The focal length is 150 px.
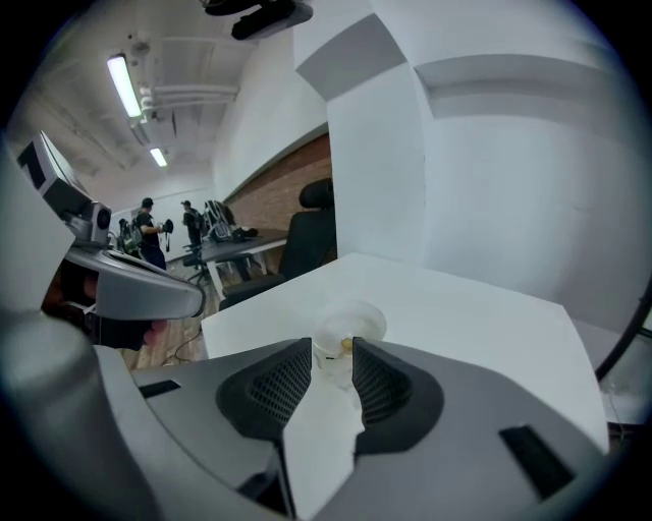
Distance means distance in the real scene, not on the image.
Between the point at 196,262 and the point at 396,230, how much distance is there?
2825mm

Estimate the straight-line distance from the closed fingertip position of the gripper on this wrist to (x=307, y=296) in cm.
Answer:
27.6

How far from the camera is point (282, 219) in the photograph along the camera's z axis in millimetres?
1457

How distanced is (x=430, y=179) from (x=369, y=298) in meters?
0.42

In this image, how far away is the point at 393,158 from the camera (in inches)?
16.80

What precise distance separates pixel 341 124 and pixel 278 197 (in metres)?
1.03

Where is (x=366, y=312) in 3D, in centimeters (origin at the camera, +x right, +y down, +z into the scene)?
(4.8, 6.8, 18.6)

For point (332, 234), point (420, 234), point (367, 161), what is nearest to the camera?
point (420, 234)

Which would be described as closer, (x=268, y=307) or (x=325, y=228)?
(x=268, y=307)

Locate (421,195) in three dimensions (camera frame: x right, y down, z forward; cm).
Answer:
(28.4, -19.5, 40.8)

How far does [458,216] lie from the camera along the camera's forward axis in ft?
1.52

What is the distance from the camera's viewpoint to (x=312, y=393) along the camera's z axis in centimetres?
16.3

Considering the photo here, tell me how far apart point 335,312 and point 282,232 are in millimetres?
1320

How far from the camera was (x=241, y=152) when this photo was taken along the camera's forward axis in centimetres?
147.1

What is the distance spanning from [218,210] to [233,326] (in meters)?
1.33

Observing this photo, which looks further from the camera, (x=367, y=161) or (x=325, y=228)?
(x=325, y=228)

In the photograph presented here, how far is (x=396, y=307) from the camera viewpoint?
0.31m

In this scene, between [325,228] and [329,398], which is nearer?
[329,398]

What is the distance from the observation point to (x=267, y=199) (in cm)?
157.6

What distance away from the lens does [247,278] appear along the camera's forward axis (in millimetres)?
983

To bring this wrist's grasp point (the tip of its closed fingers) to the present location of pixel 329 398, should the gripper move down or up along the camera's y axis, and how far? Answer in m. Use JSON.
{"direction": "down", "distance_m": 0.122}

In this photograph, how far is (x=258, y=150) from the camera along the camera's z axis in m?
1.17

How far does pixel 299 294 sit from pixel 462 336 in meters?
0.36

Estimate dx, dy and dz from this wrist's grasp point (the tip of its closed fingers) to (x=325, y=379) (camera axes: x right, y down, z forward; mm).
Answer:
(3, 112, 75)

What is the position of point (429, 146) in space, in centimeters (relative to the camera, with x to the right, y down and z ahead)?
(31.7, -35.6, 36.4)

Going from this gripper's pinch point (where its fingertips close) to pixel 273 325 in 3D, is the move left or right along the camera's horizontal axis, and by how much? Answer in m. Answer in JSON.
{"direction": "left", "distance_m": 0.104}

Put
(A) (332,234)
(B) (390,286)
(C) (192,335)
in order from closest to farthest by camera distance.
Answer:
(B) (390,286) < (A) (332,234) < (C) (192,335)
